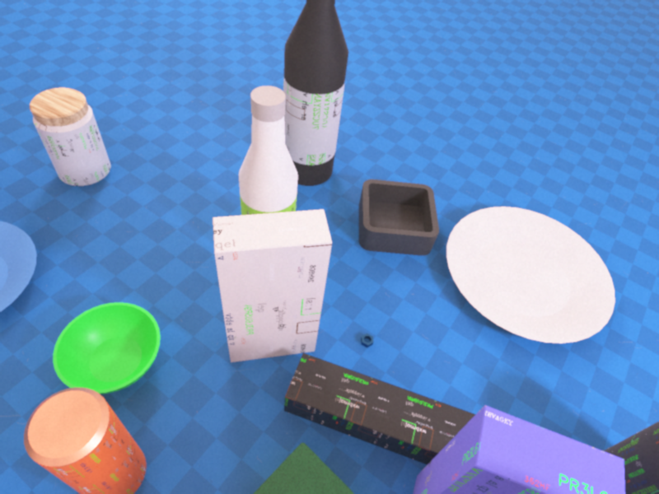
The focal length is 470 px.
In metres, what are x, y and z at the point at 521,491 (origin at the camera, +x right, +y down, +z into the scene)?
(0.115, 0.147, 0.282)

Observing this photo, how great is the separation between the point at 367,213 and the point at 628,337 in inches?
13.68

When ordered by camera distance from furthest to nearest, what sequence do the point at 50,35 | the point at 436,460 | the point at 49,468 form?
the point at 50,35 → the point at 436,460 → the point at 49,468

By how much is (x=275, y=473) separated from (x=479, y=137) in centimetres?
61.8

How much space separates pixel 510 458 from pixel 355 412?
17.8 cm

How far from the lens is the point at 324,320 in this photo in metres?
0.539

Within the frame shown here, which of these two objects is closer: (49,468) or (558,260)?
(49,468)

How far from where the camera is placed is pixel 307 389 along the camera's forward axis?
447 millimetres

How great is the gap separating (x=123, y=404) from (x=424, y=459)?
0.294m

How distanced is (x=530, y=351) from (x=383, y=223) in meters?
0.240

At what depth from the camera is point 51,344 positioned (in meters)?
0.490

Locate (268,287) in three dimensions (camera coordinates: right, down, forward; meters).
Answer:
(-0.052, 0.035, 0.401)

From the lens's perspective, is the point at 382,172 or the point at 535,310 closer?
the point at 535,310

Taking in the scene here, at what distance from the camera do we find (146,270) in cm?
55.8

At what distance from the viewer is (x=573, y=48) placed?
1026 mm

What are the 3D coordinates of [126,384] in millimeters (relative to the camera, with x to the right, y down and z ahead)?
(-188, 128, 437)

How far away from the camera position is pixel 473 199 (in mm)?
691

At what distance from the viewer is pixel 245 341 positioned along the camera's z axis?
46.6cm

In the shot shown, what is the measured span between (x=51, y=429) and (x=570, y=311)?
545mm

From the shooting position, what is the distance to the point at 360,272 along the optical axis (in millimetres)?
587

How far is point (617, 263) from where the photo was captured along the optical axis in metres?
0.639

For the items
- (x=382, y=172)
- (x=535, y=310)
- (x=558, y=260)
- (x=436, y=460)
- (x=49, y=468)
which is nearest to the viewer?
(x=49, y=468)

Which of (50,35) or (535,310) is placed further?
(50,35)
